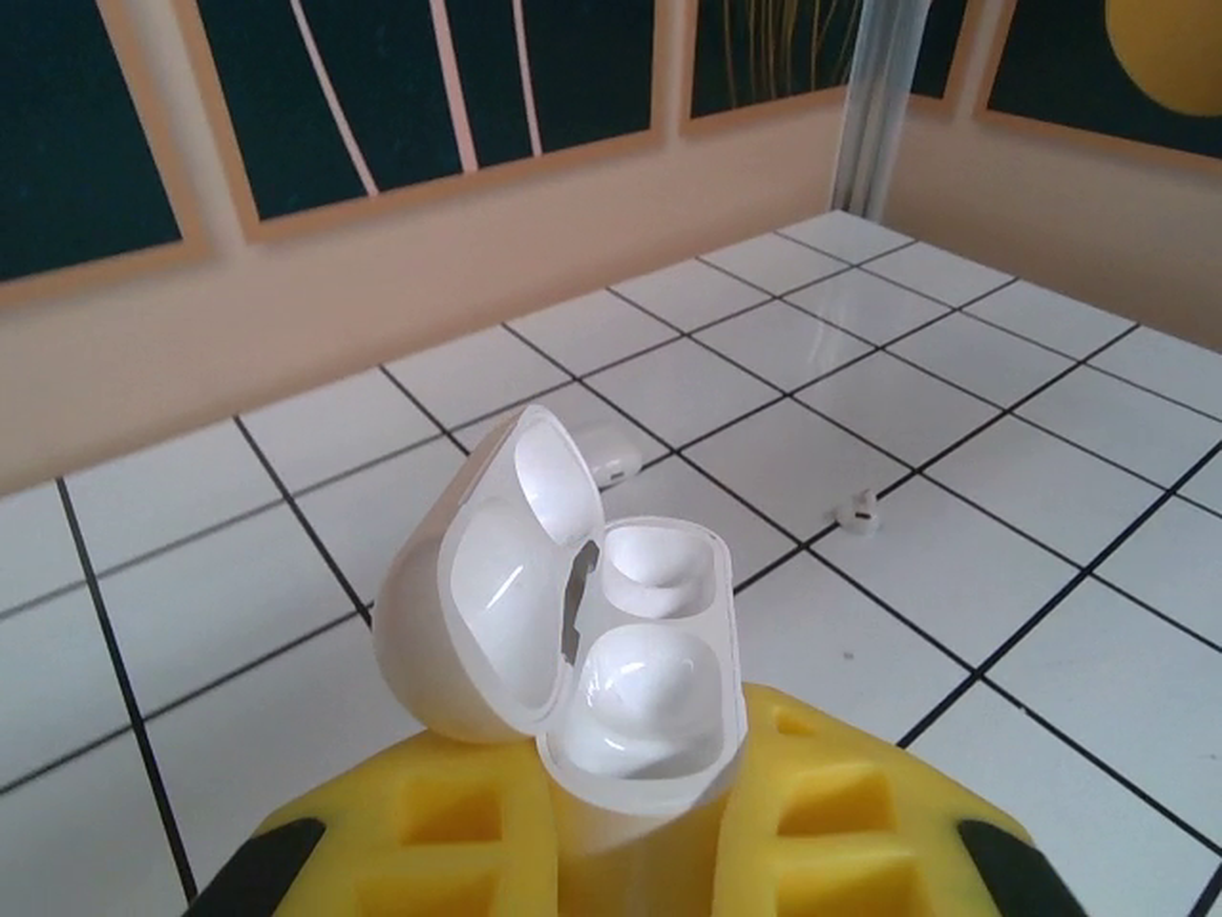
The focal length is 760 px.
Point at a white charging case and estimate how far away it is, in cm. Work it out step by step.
Position in the image: (621, 679)
Opposite edges: (424, 522), (737, 753)
Apparent size = sqrt((737 - 424)^2 + (753 - 522)^2) = 389 px
Real size ≈ 3.8 cm
Depth = focal length * real size / apparent size = 760 * 3.8 / 389 = 7.4 cm
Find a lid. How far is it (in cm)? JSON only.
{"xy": [485, 583], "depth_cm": 7.6}
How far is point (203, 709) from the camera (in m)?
0.316
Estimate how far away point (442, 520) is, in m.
0.076
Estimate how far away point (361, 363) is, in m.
0.530
